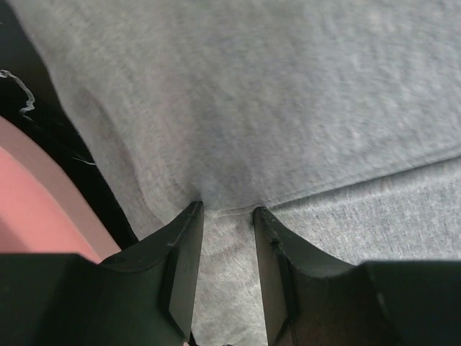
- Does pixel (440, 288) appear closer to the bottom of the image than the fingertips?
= yes
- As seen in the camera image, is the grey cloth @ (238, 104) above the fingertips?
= yes
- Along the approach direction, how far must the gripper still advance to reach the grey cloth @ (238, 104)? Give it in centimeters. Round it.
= 2
